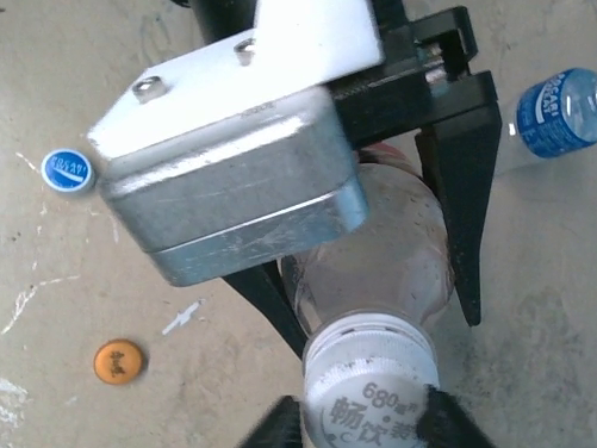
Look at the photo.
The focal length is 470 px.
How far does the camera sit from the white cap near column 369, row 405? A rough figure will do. 10 cm
